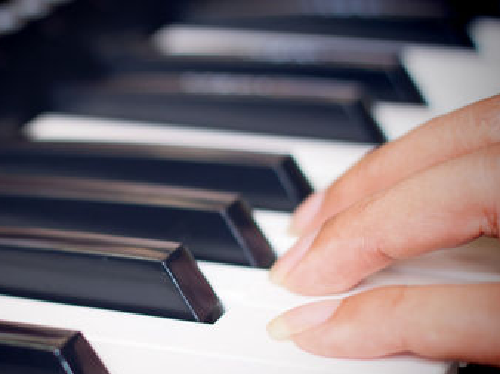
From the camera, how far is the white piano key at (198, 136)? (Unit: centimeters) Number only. 29.5
